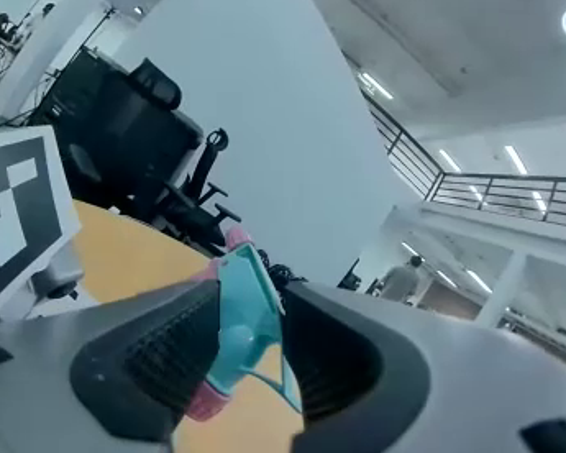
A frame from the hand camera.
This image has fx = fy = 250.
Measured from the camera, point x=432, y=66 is 369 centimetres away.
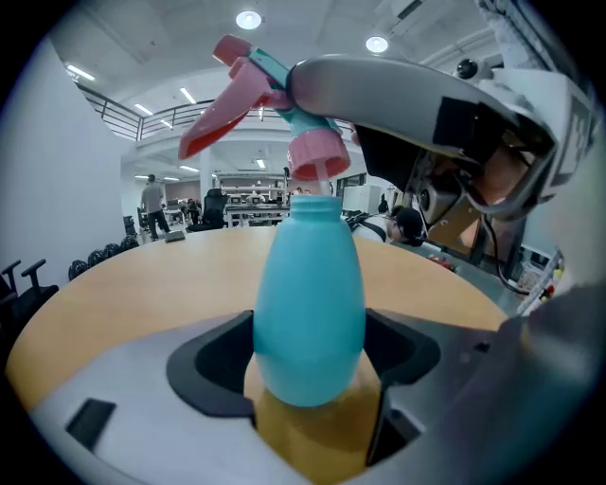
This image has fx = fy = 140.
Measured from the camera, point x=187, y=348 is 4 centimetres away.
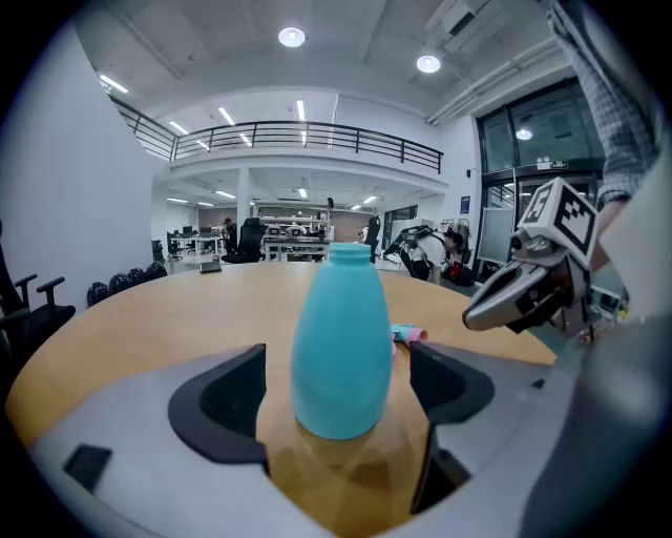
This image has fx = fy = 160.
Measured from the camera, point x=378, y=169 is 345 centimetres away.
